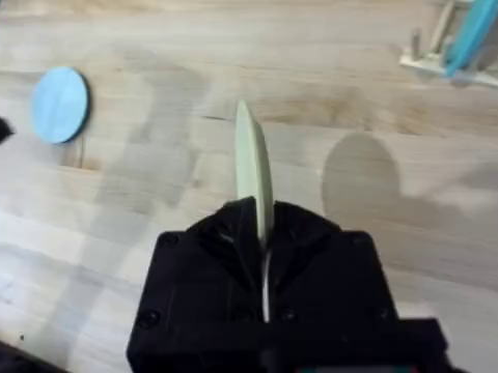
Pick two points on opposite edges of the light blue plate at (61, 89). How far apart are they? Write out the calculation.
Physical size ≈ 11.4 cm
Opposite edges: (60, 67), (60, 142)
Apparent size = 142 - 67 = 75 px
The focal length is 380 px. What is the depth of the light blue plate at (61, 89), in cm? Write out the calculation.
Distance from the camera = focal length · physical size / apparent size = 380 · 11.4 / 75 = 57.8 cm
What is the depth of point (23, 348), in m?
0.575
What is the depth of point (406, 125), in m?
0.382
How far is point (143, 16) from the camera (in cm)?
52.0
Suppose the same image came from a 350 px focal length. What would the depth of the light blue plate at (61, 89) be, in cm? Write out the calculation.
Distance from the camera = focal length · physical size / apparent size = 350 · 11.4 / 75 = 53.2 cm
